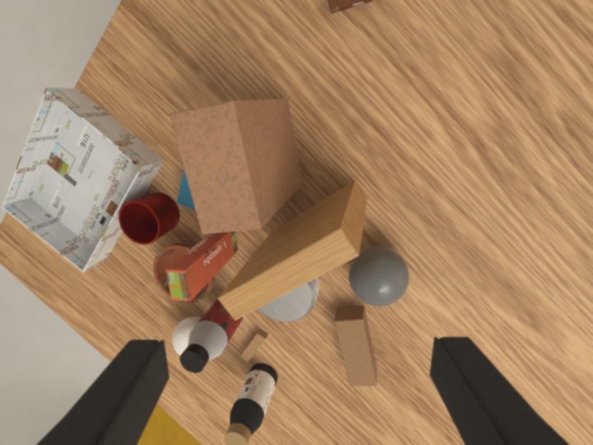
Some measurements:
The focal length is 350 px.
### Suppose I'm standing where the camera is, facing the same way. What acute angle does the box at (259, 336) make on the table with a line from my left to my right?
58 deg

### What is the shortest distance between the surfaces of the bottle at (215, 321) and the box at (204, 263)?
6.5 centimetres

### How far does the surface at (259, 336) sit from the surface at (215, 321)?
8.4 centimetres

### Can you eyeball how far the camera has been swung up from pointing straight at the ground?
24 deg

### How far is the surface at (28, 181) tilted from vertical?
0 deg

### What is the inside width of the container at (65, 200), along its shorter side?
13.5 centimetres

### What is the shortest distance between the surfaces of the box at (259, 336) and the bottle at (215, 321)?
2.7 centimetres

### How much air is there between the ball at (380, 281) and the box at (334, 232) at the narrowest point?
4.3 centimetres

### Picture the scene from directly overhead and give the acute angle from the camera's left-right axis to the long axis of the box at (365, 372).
76 deg

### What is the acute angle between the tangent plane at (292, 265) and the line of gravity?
90 deg

